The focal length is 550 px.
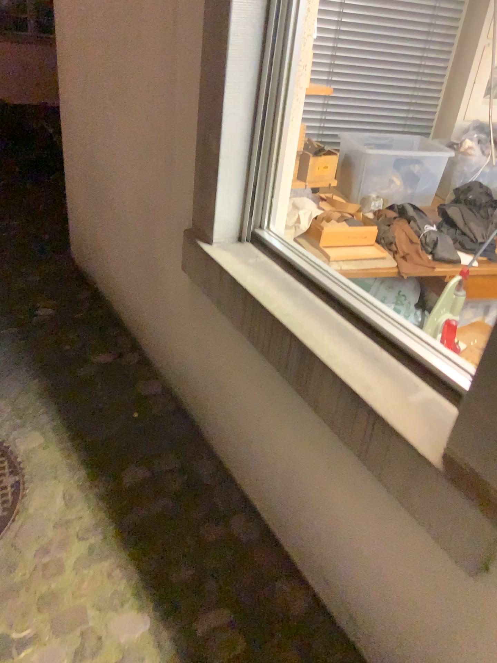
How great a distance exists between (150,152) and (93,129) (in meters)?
0.76

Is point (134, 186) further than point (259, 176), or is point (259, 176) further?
point (134, 186)

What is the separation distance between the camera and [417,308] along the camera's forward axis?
2762mm

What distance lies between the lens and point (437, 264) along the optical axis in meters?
2.32

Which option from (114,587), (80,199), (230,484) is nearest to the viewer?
(114,587)

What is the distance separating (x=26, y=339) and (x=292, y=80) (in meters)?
1.63

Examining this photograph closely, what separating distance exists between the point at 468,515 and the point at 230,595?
745 millimetres

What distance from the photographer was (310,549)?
4.53ft

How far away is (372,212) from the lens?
8.41ft

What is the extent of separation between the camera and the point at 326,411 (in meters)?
1.15

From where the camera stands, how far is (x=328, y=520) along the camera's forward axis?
1.26 m

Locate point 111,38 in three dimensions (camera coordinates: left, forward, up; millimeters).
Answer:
(538, 2168, 1127)

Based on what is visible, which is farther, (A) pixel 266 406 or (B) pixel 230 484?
(B) pixel 230 484

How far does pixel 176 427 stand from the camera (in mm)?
1963

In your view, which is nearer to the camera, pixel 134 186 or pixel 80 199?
pixel 134 186

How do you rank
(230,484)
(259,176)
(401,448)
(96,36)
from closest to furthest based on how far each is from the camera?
(401,448) → (259,176) → (230,484) → (96,36)

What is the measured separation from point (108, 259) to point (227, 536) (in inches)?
60.4

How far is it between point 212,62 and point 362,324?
0.77 meters

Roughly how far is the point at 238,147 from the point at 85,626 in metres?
1.25

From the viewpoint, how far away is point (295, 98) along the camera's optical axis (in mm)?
1566

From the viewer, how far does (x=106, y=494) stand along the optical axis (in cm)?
165

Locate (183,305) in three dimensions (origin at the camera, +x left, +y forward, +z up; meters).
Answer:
(0.21, 1.85, 0.06)

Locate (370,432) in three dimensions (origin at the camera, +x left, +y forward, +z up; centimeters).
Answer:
(-23, 102, -20)
